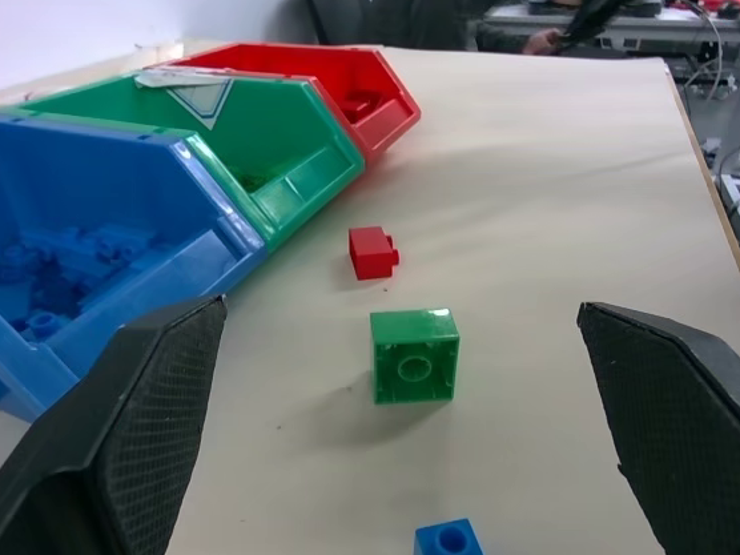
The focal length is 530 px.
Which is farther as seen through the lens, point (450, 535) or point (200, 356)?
point (450, 535)

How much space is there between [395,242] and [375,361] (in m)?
0.128

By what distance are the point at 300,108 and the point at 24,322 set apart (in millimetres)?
206

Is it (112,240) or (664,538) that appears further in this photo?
(112,240)

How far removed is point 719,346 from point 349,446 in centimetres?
14.1

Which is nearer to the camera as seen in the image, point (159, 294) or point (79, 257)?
point (159, 294)

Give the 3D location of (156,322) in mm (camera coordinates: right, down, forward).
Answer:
(-32, 7, 77)

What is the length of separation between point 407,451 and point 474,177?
25.1 cm

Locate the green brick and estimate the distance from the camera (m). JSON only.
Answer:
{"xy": [414, 356], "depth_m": 0.198}

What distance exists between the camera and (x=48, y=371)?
0.167 meters

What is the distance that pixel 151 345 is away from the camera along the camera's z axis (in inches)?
2.79

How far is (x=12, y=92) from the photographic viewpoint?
64.2 centimetres

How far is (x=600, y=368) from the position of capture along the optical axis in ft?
0.307

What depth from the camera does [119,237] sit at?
275mm

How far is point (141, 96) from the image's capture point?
1.194 feet

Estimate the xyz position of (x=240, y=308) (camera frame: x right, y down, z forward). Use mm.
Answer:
(-66, 16, 265)

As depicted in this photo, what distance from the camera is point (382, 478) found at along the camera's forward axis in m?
0.180

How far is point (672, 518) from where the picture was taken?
0.072 m
